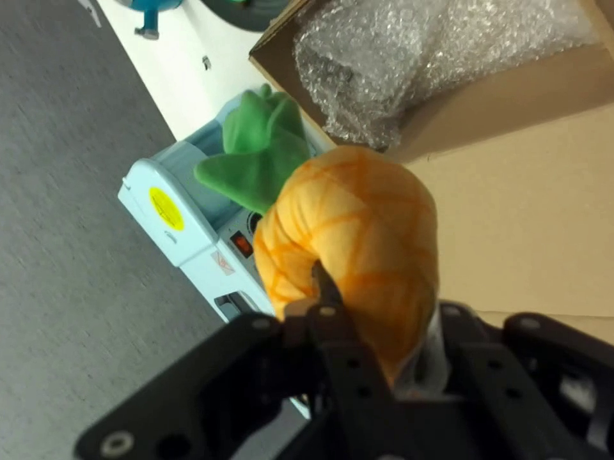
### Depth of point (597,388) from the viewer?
108 mm

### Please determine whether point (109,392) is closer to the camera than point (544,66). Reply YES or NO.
NO

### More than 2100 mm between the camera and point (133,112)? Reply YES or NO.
NO

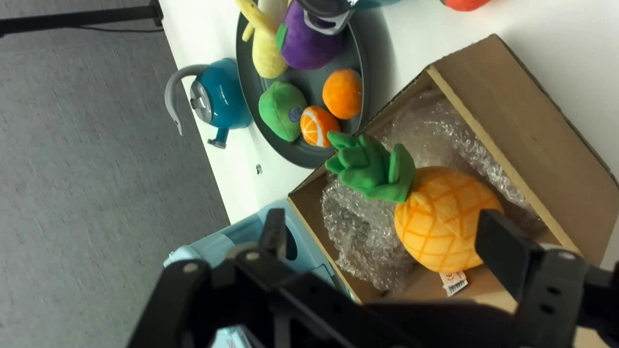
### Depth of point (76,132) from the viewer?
1077 mm

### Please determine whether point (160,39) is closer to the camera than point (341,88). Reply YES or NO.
NO

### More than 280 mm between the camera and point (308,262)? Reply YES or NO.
YES

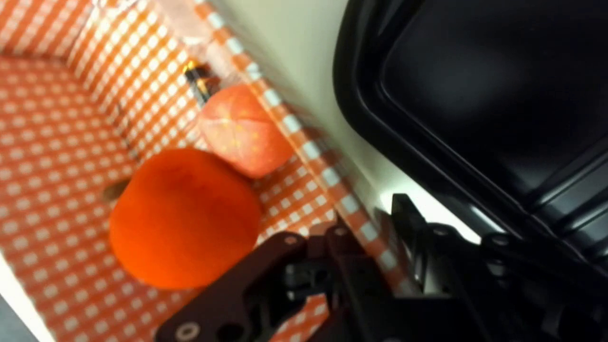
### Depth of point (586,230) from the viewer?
164 mm

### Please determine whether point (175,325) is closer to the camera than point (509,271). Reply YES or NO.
YES

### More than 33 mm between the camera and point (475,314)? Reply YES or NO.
YES

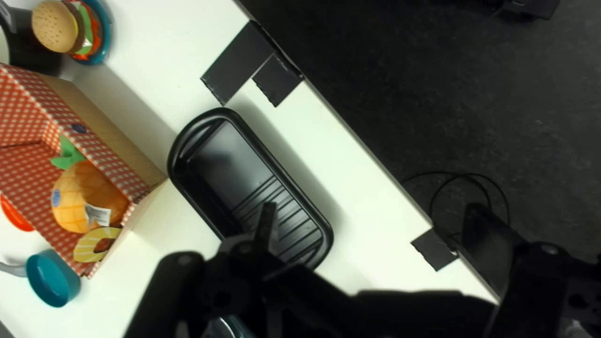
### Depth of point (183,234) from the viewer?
551 mm

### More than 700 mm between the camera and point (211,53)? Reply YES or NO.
NO

